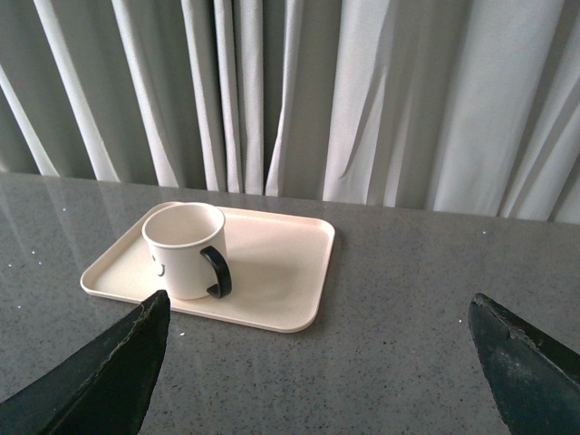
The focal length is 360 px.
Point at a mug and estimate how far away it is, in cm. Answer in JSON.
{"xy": [183, 251], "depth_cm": 38.3}
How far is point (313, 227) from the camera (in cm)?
56.7
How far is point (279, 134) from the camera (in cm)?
58.1
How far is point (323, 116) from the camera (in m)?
0.57
